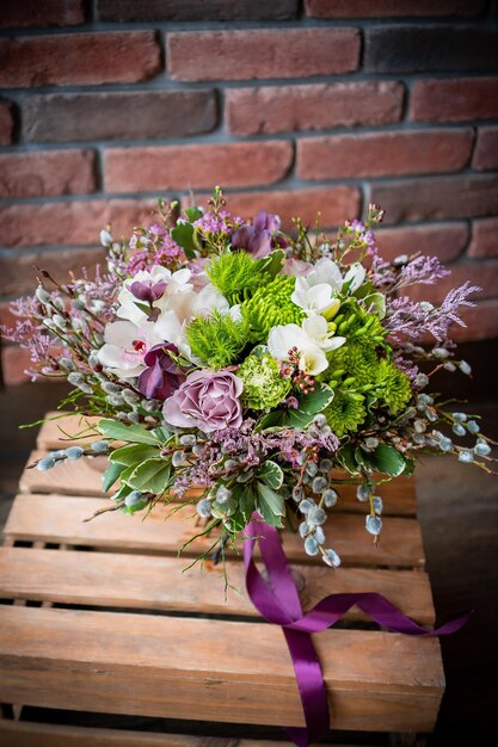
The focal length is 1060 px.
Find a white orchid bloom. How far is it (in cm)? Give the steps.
Pixel: (152, 279)
Edges: (116, 312), (190, 273)
Apparent size = √((190 - 116)² + (312 - 273)²) = 84 px
Physical size ≈ 6.2 cm
Depth = focal length × physical size / apparent size = 1060 × 6.2 / 84 = 78.2 cm
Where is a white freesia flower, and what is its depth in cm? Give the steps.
Pixel: (305, 344)
Edges: (268, 339), (343, 344)
Apparent size = √((343 - 268)² + (344 - 339)²) = 75 px
Physical size ≈ 5.3 cm
Depth = focal length × physical size / apparent size = 1060 × 5.3 / 75 = 74.9 cm
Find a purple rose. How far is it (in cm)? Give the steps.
Pixel: (206, 402)
Edges: (163, 412), (241, 391)
Apparent size = √((241 - 163)² + (412 - 391)²) = 81 px
Physical size ≈ 5.7 cm
Depth = focal length × physical size / apparent size = 1060 × 5.7 / 81 = 74.6 cm
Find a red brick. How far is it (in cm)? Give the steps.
Pixel: (262, 53)
Edges: (168, 57), (357, 50)
Apparent size = √((357 - 168)² + (57 - 50)²) = 189 px
Physical size ≈ 19.1 cm
Depth = focal length × physical size / apparent size = 1060 × 19.1 / 189 = 107.1 cm
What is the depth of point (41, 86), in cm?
105.7
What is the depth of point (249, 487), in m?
0.807
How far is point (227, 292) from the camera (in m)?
0.784
